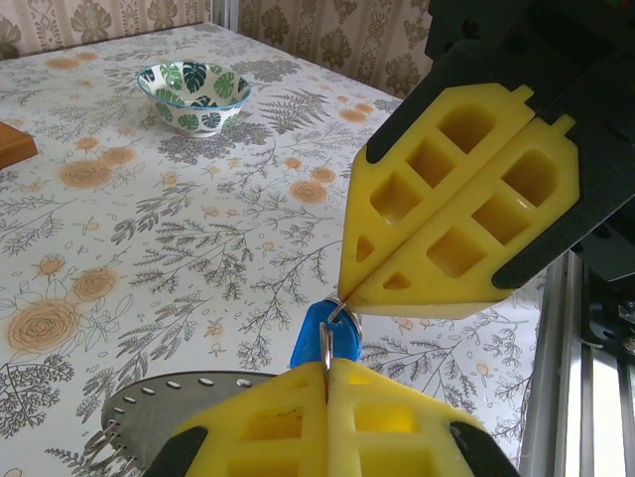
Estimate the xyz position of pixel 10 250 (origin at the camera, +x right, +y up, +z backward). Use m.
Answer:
(-0.236, -0.009, -0.291)

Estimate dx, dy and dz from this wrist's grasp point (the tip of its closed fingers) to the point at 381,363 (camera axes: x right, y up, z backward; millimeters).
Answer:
(43, -56, -189)

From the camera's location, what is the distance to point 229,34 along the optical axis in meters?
0.74

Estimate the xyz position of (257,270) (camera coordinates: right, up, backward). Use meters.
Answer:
(-0.053, -0.026, -0.324)

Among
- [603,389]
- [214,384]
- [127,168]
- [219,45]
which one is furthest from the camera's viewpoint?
[219,45]

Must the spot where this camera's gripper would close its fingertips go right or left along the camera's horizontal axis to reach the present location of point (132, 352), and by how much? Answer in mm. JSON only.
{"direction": "left", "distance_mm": 126}

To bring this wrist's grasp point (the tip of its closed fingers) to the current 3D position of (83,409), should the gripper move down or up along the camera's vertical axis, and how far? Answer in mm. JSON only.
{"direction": "down", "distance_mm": 65}

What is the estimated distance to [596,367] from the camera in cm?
32.0

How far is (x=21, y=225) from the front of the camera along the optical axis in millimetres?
311

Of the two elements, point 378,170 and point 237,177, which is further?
point 237,177

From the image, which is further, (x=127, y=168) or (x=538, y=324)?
(x=127, y=168)

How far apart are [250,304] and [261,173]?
17.8cm

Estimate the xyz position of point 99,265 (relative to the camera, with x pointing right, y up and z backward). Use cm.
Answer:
(-17.1, -2.1, -29.7)

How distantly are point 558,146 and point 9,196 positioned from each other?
0.41 metres

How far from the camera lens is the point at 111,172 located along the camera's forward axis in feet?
1.24

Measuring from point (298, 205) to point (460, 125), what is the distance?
0.31 meters

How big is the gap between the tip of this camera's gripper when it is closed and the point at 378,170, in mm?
53

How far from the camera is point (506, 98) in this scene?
0.09 metres

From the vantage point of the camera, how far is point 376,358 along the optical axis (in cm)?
28.5

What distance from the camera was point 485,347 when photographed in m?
0.31

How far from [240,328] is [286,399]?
21.7 centimetres

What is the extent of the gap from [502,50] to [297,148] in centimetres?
40.1

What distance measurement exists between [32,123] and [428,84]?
47.2cm

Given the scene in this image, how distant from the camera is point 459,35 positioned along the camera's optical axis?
112 mm

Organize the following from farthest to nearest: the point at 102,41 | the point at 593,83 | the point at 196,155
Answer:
the point at 102,41 > the point at 196,155 > the point at 593,83

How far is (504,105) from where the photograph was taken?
0.288ft
